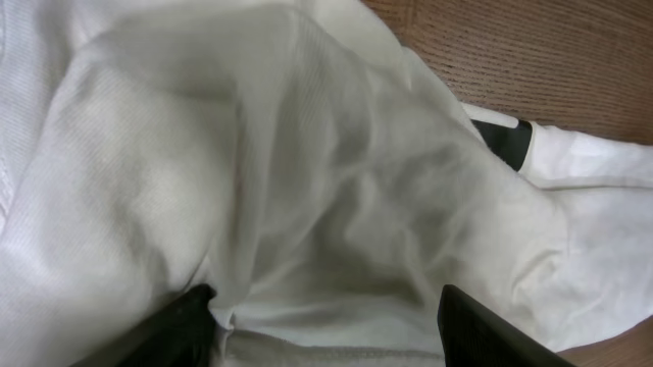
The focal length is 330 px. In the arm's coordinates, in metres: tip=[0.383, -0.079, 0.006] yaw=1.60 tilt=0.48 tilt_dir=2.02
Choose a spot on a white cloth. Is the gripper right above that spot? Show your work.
White cloth: at (246, 153)
Where the gripper would land: (299, 270)
Offset right in the picture ≈ -0.016 m
Offset up in the picture ≈ 0.041 m
Picture right, in the arm's axes = (cos(yaw), sin(yaw)) = (cos(1.60), sin(1.60)) = (-0.029, 1.000)
Picture up, in the arm's axes = (-sin(yaw), cos(yaw)) = (-1.000, -0.029)
Move = offset right · picture right + offset up · picture up = -0.016 · (-0.029, 1.000) + 0.041 · (-1.000, -0.029) = (-0.041, -0.017) m
New position = tip + move = (0.383, -0.079) + (-0.041, -0.017) = (0.342, -0.096) m
Distance to move = √((-0.041)² + (-0.017)²) = 0.044 m
Lined up (within 0.02 m)? 0.044 ≥ 0.02, so no
